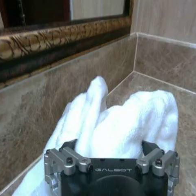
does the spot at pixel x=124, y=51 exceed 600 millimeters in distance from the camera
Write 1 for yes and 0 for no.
0

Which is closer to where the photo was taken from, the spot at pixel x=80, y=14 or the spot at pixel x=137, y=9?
The spot at pixel x=137, y=9.

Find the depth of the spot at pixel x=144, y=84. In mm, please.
Approx. 477 millimeters.

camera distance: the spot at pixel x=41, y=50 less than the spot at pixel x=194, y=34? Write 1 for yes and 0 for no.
1

